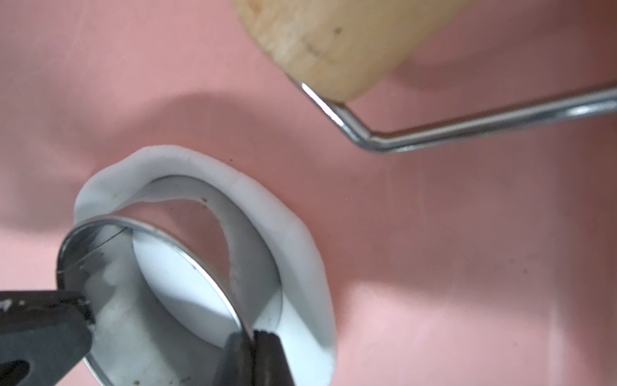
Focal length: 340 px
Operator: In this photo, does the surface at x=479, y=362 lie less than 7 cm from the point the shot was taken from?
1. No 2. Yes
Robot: 1
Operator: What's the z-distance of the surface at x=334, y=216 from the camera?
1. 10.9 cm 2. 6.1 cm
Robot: 1
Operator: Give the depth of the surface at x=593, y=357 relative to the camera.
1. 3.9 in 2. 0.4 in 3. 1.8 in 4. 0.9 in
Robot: 1
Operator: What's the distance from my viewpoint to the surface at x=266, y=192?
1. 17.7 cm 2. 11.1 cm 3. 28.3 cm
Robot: 2
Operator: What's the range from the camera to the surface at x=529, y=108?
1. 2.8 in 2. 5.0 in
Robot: 1
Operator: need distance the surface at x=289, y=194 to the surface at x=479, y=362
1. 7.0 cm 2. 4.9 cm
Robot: 1
